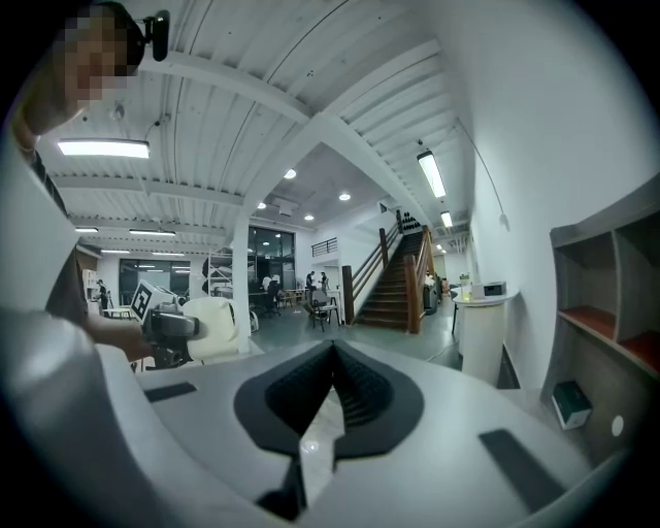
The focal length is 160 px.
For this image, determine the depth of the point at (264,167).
~1.82 metres
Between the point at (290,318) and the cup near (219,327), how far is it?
~4.45 metres
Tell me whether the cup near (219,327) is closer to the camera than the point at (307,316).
yes
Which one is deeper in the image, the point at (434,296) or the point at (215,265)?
the point at (434,296)
